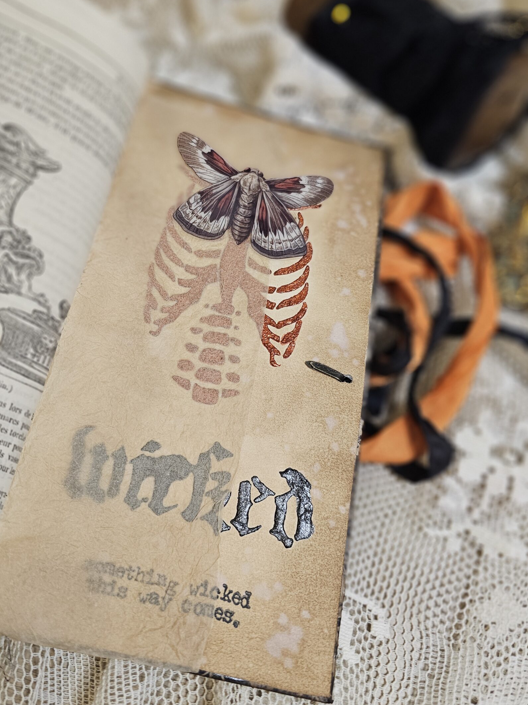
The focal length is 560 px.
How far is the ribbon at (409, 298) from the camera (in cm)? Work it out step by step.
Opposite edges: (436, 182), (406, 464)
Actual size ≈ 9.3 cm
Size in the image = sqrt((436 - 406)^2 + (464 - 182)^2) = 284 px
Distance = focal length * actual size / size in the image = 560 * 9.3 / 284 = 18.3 cm
